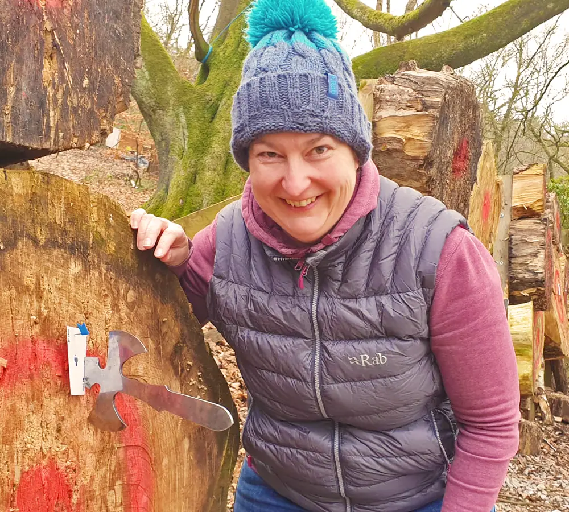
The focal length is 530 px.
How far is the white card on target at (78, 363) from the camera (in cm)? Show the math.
Endpoints: (77, 324), (77, 395)
Actual span ≈ 18.5 cm
Span in the image = 395 - 324 = 71 px
Distance = focal length * actual span / span in the image = 530 * 18.5 / 71 = 138.1 cm
